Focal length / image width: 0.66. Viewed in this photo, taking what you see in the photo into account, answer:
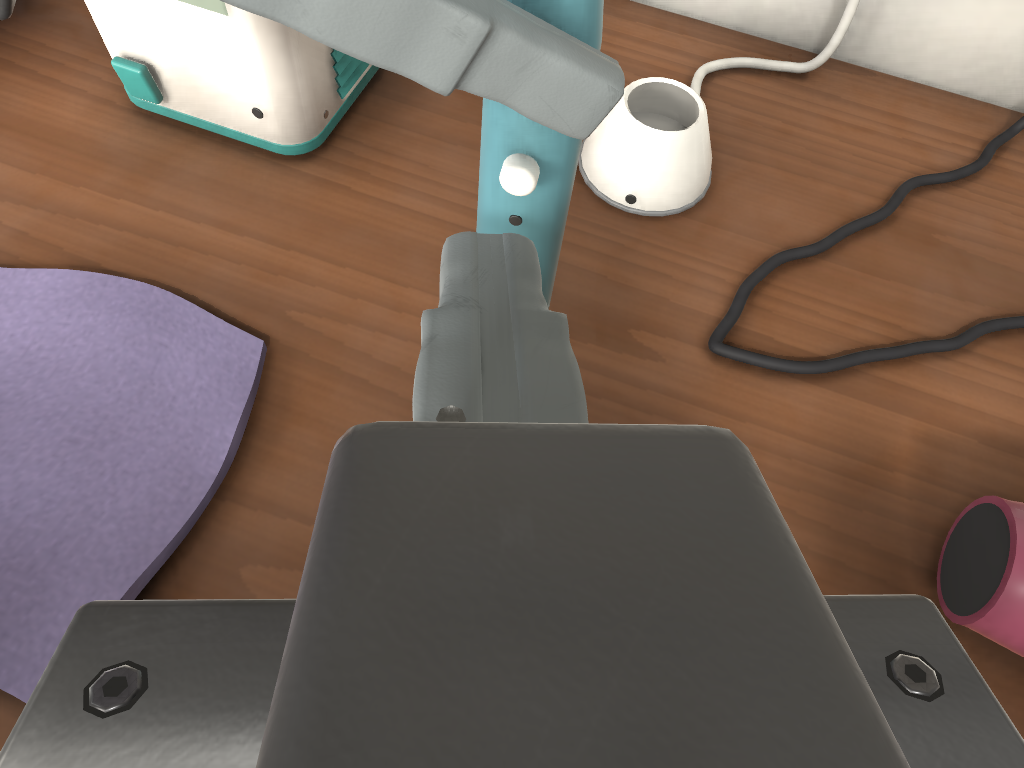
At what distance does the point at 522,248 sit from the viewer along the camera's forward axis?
0.154 meters

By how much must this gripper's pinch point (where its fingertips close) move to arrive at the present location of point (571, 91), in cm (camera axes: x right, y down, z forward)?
(1.9, -3.5, -1.6)

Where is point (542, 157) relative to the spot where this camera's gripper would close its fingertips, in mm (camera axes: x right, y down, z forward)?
(14, -31, 14)

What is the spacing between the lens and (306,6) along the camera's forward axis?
0.400 ft

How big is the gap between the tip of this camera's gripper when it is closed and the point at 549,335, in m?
0.048

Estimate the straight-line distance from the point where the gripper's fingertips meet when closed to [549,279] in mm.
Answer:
70

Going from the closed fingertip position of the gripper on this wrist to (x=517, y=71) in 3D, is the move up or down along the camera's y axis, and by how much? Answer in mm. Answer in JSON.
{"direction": "up", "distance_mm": 37}

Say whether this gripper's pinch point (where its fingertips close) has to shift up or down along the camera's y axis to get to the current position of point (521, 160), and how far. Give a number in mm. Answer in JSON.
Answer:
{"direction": "up", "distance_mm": 29}

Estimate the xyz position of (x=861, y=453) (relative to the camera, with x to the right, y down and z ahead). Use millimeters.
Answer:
(153, 30, 302)

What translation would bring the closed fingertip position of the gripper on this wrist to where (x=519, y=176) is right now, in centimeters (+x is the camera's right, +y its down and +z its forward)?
(0.8, -2.5, 1.2)

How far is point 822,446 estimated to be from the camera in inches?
11.90

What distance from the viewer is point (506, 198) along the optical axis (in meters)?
0.195

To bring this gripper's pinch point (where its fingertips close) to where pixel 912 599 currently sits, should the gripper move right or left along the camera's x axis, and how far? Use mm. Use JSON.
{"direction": "right", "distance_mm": 45}

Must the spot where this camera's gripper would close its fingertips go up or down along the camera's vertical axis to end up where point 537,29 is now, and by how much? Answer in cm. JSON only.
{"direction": "up", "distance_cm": 4.4}

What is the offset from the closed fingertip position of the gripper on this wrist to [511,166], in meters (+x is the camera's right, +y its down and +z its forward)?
(0.006, -0.027, 0.011)

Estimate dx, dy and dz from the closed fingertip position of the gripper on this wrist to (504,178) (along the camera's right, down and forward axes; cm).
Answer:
(0.4, -2.5, 1.3)

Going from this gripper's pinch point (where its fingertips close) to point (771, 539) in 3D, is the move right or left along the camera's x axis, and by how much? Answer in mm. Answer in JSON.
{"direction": "right", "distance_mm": 22}

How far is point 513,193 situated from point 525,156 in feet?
0.033
